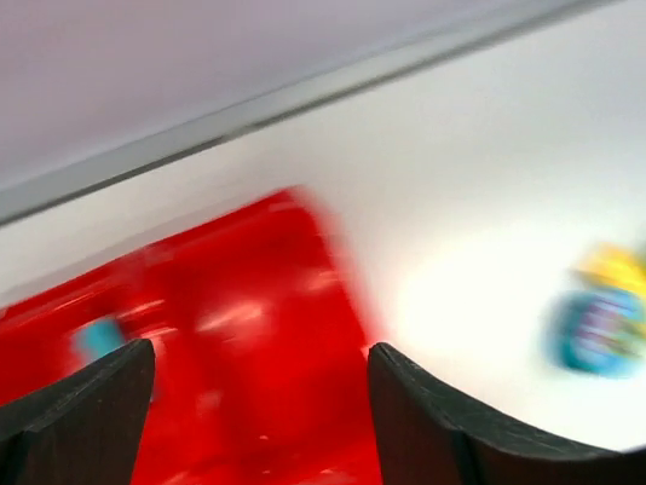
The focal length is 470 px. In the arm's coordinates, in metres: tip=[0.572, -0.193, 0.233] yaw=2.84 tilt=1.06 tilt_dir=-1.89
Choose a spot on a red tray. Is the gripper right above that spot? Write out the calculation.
Red tray: pixel (301, 471)
Going straight down, the gripper lands at: (258, 370)
Error right in the image ~ 0.027 m
Error up in the image ~ -0.063 m
Image right, in the arm's axes = (cos(yaw), sin(yaw)) = (cos(2.84), sin(2.84)) = (-0.955, 0.297)
Image up, in the arm's axes = (-sin(yaw), cos(yaw)) = (-0.297, -0.955)
Move = error right * image right + error up * image up = 0.027 * (-0.955, 0.297) + (-0.063) * (-0.297, -0.955) = (-0.007, 0.068) m
Goal = tip + move = (0.572, -0.193) + (-0.007, 0.068) = (0.565, -0.125) m
Distance to move = sqrt((-0.007)**2 + 0.068**2) = 0.068 m
Lined up (within 0.02 m)? 0.068 >= 0.02, so no
